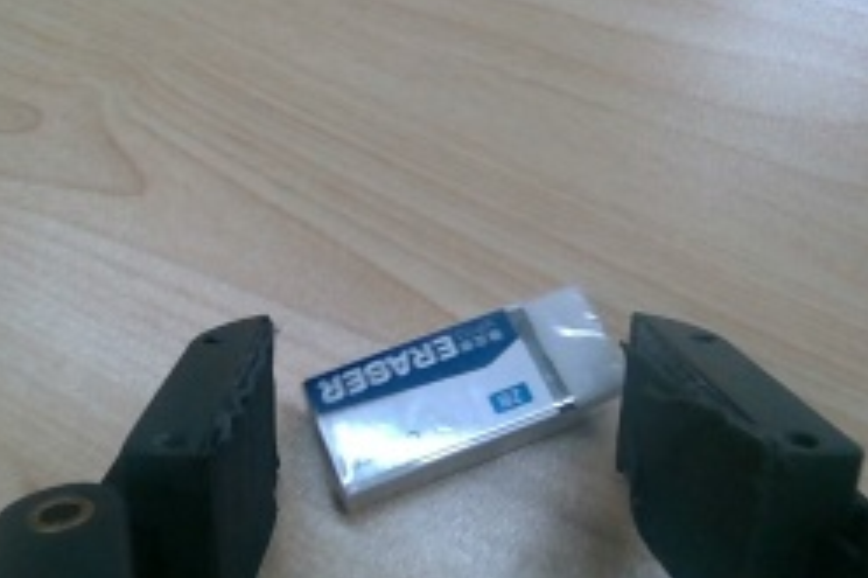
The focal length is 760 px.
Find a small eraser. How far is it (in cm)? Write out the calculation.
Pixel: (442, 401)
Opposite edges: (325, 445), (615, 339)
Apparent span = √((615 - 325)² + (445 - 339)²) = 309 px
Physical span ≈ 3.9 cm
Depth = focal length · physical span / apparent span = 760 · 3.9 / 309 = 9.6 cm
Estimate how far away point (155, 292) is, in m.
0.12
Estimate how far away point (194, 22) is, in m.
0.15
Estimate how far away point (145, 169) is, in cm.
13.3
